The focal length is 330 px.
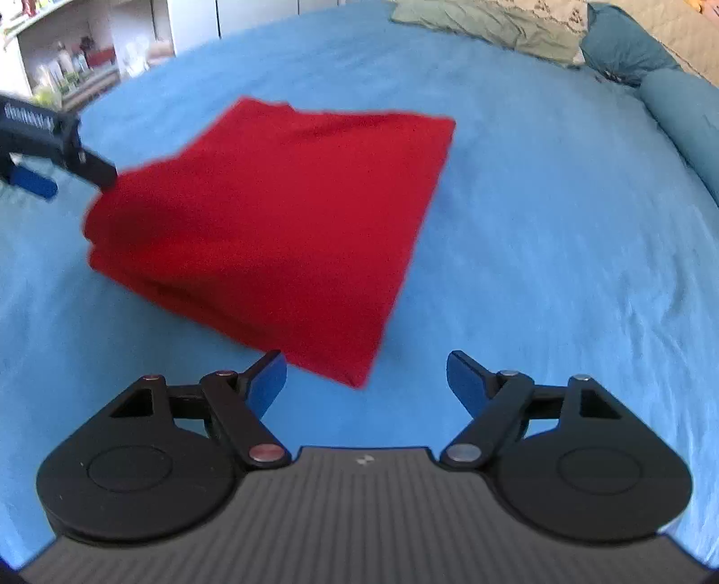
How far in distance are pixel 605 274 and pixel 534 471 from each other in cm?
26.7

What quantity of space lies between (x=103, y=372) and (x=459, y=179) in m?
0.333

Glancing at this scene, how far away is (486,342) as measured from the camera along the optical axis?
0.193 metres

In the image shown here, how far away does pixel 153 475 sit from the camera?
0.045m

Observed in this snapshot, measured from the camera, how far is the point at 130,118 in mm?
373

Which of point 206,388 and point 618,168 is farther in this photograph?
point 618,168

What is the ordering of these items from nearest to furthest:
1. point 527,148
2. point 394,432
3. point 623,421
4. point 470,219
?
point 623,421
point 394,432
point 470,219
point 527,148

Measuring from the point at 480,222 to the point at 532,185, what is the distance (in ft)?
0.374

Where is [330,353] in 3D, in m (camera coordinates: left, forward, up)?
(0.019, 0.174, -0.034)

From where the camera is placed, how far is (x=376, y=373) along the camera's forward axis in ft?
0.584

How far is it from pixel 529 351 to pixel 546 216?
15.9 centimetres

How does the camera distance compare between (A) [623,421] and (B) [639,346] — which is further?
(B) [639,346]

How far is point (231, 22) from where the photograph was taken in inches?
30.81

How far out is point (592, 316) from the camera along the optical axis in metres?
0.211

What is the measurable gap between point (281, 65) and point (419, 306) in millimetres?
585

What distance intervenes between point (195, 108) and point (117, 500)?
50.8cm

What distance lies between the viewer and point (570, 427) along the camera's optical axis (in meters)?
0.059

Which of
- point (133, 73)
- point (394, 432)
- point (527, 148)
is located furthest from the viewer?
point (133, 73)

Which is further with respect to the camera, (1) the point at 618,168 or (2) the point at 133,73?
(2) the point at 133,73

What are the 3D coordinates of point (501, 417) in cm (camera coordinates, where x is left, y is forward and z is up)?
(-3.2, 6.9, -3.0)

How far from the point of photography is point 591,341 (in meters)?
0.197

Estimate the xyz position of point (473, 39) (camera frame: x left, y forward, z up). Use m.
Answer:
(-0.334, 0.777, 0.768)

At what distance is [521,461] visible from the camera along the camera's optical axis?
0.173 feet
